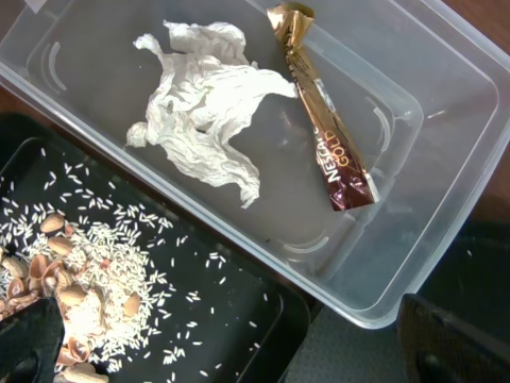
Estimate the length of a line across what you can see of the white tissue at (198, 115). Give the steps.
Physical span ≈ 11.3 cm
Edges: (173, 162), (242, 34)
Span in the image = sqrt((242 - 173)^2 + (162 - 34)^2) = 145 px
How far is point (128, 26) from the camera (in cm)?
28.3
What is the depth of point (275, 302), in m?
0.286
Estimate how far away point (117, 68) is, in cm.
28.0
